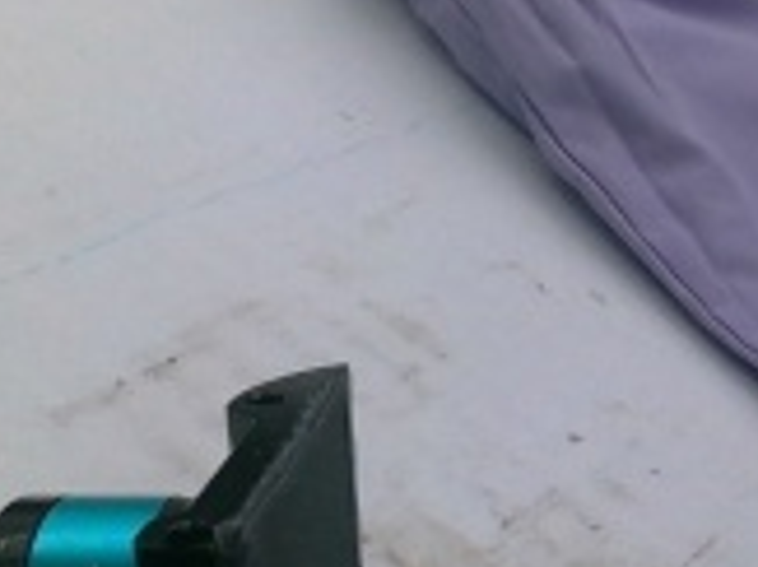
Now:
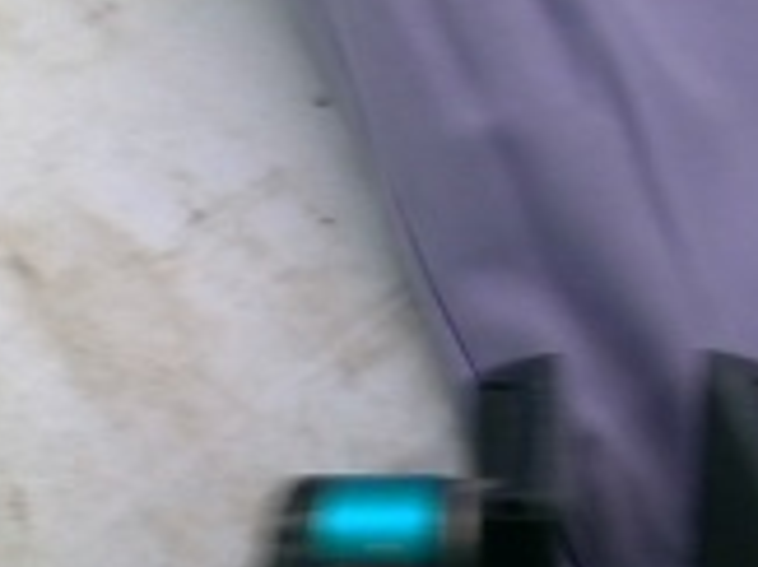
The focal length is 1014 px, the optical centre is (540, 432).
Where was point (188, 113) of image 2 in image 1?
[483, 447]
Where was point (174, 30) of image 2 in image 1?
[461, 386]
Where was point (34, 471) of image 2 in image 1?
out of view
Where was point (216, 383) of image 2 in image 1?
out of view
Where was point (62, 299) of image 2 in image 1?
out of view
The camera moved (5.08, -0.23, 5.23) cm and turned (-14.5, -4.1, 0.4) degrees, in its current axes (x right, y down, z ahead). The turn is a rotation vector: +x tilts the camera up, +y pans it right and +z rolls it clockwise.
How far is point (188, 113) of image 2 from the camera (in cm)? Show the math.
Same point in image 1: (483, 447)
Lens distortion: small
Without the rotation = (483, 447) rotated by (14.5, 4.1, -0.4) degrees = (555, 186)
Parallax in x = 555 - 188 = 367 px
Pixels from centre = 555 - 540 = 15 px
Depth = (focal length × move right - pixels from centre × move ahead) / parallax = (1014 × 5.08 - 15 × 5.23) / 367 = (5151.12 - 78.45) / 367 = 5072.67 / 367 = 13.8 cm
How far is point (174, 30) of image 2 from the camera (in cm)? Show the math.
Same point in image 1: (461, 386)
Lens distortion: small
Without the rotation = (461, 386) rotated by (14.5, 4.1, -0.4) degrees = (531, 121)
Parallax in x = 531 - 174 = 357 px
Pixels from centre = 531 - 540 = -9 px
Depth = (focal length × move right - pixels from centre × move ahead) / parallax = (1014 × 5.08 - (-9) × 5.23) / 357 = (5151.12 - (-47.07)) / 357 = 5198.19 / 357 = 14.6 cm
